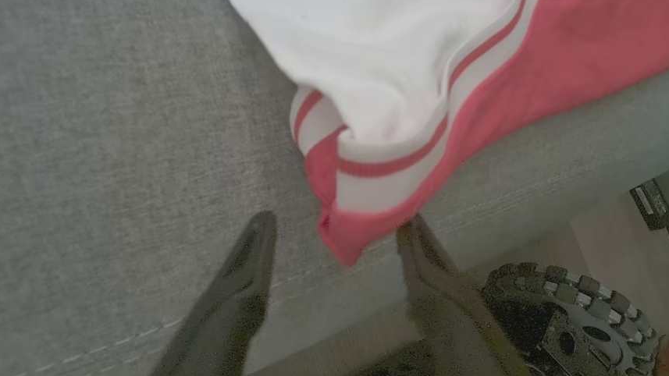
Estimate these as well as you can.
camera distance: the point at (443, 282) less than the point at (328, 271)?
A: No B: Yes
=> B
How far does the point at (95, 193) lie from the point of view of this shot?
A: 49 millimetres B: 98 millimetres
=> B
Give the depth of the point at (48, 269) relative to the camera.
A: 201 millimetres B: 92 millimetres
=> B
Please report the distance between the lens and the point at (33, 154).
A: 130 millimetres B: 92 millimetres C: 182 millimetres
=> B
